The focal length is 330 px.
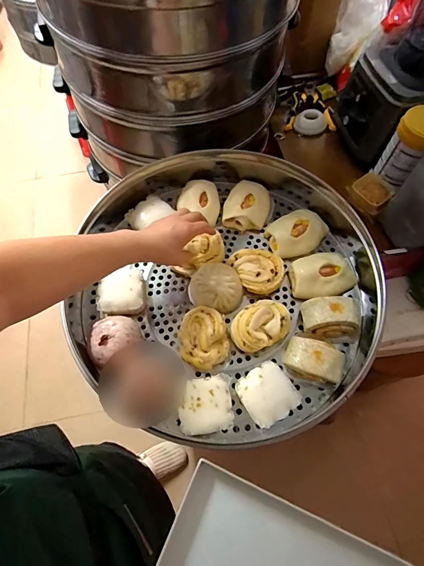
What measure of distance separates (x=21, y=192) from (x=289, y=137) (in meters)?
1.451

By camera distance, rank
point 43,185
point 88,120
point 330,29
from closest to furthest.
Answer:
1. point 88,120
2. point 330,29
3. point 43,185

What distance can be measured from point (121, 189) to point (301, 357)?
0.446 metres

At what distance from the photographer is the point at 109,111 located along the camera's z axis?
2.244 ft

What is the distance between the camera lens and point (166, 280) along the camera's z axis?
0.629 m

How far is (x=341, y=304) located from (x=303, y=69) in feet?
2.795

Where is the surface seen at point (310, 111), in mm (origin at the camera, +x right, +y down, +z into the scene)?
(287, -496, 965)

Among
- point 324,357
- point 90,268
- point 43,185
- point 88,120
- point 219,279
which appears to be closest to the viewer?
point 90,268

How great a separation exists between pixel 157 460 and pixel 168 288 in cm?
81.4

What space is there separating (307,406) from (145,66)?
0.634 meters

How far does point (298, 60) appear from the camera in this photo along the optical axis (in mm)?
1023

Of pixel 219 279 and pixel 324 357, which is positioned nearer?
pixel 324 357

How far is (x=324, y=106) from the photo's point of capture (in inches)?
39.14

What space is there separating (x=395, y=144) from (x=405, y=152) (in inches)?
2.51

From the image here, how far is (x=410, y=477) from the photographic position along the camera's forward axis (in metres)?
1.204

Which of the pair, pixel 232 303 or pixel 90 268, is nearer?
pixel 90 268

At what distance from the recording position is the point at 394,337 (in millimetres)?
803

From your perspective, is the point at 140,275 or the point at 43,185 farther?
the point at 43,185

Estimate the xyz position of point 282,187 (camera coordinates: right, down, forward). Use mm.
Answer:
(153, -206, 723)

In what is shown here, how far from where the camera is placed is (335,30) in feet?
3.063

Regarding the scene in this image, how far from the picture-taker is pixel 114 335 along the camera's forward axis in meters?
0.580

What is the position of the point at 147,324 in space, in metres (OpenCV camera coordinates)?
(-0.115, 0.074, 0.593)

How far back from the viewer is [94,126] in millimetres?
768
